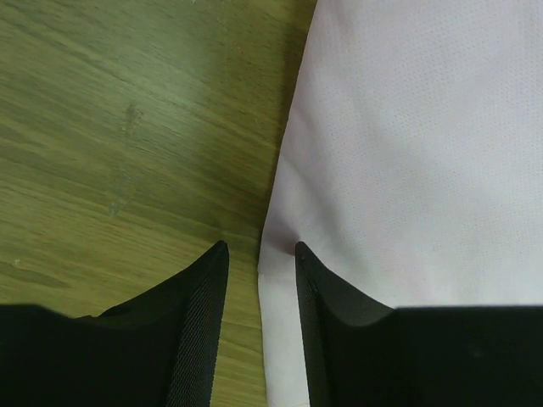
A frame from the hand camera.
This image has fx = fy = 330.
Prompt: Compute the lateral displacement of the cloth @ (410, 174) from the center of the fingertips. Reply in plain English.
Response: For the fingers to line up with the cloth @ (410, 174), the hand should shift 6.4 centimeters right.

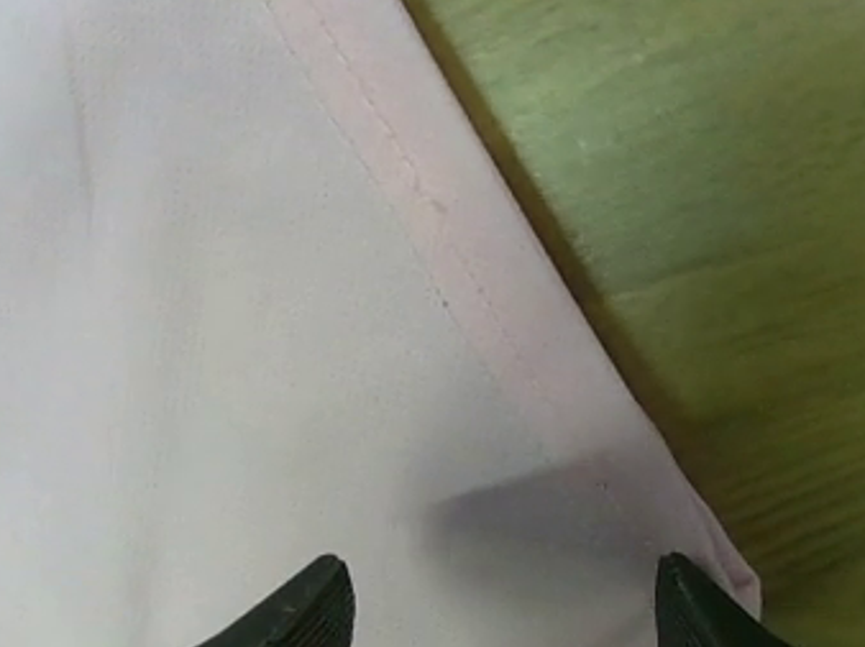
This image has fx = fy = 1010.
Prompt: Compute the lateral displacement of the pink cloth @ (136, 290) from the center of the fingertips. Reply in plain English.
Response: For the fingers to line up with the pink cloth @ (136, 290), the hand should shift 6.1 centimeters left.

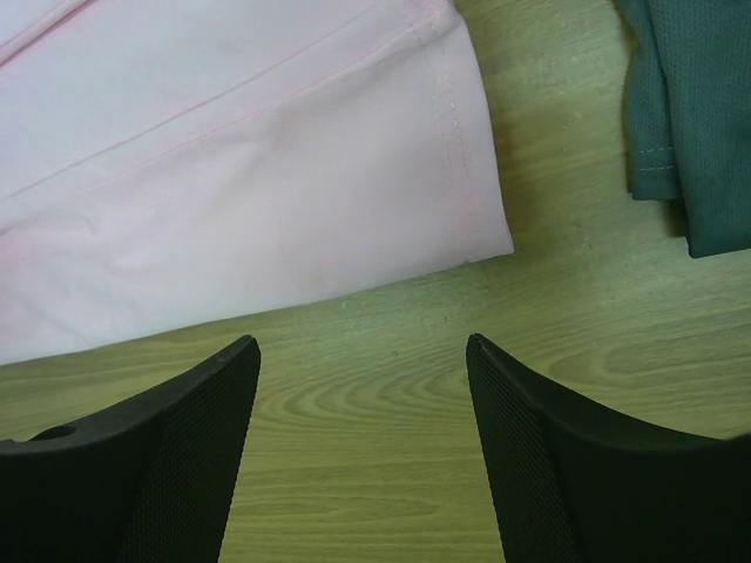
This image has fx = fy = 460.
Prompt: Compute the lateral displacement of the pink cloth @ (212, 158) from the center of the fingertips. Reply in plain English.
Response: For the fingers to line up with the pink cloth @ (212, 158), the hand should shift 7.6 centimeters left.

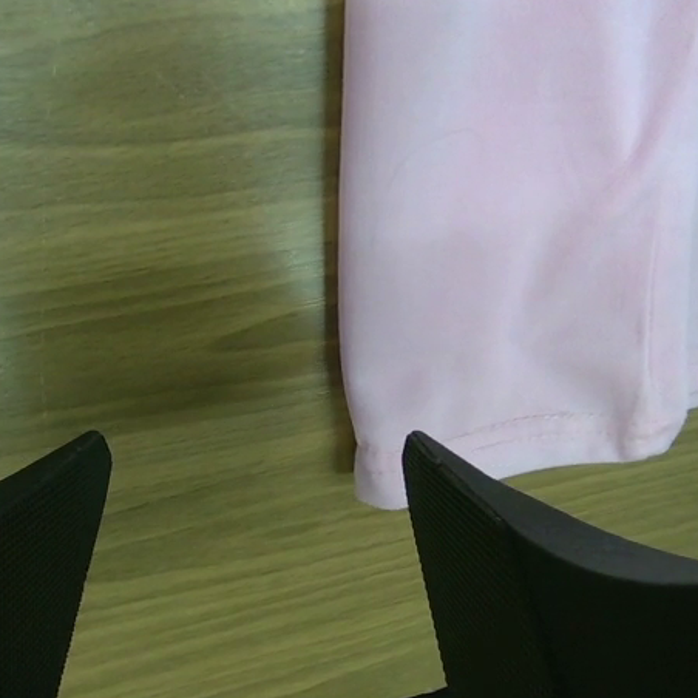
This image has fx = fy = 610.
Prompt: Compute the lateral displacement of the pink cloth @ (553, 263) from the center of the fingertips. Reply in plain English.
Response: For the fingers to line up with the pink cloth @ (553, 263), the hand should shift 8.7 centimeters right.

